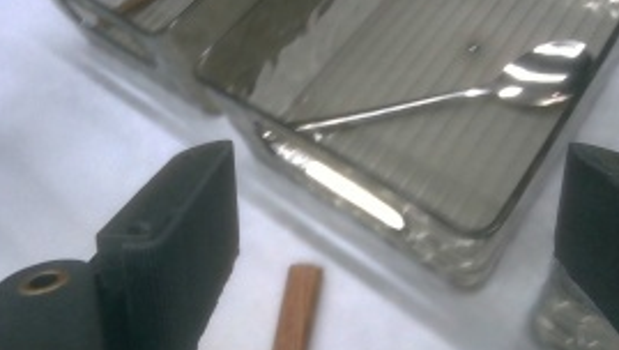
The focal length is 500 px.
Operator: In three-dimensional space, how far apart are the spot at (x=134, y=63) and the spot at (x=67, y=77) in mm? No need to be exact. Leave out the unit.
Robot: 64
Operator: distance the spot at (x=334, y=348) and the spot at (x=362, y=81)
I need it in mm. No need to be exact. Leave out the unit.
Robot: 153
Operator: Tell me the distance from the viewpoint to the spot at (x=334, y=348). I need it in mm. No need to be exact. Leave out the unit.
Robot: 236
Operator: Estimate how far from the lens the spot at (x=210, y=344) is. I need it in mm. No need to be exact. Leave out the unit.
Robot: 252
